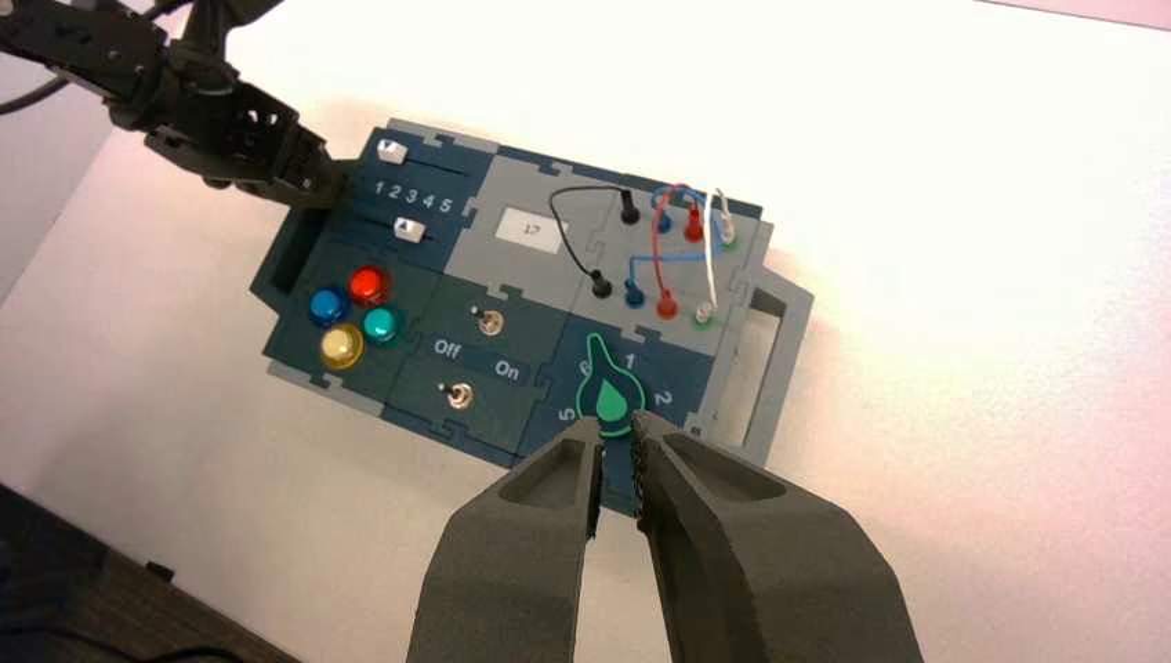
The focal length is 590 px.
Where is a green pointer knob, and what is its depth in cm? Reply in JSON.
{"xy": [612, 394], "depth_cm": 34.6}
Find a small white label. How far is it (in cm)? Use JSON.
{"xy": [526, 228], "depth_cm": 41.0}
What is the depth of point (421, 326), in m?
0.40
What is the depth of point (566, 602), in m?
0.07
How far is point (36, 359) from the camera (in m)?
0.57
